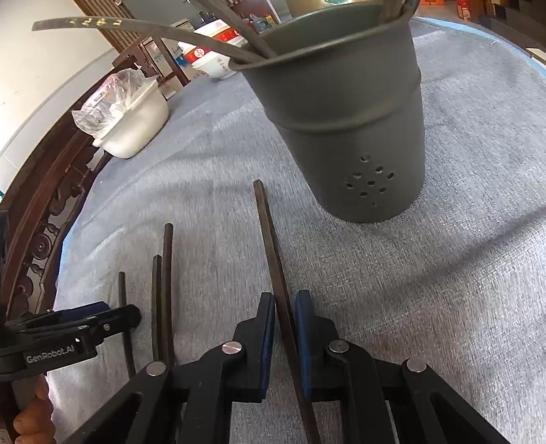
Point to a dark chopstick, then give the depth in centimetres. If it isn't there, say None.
(275,255), 14.5 centimetres

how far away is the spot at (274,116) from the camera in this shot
9.5 centimetres

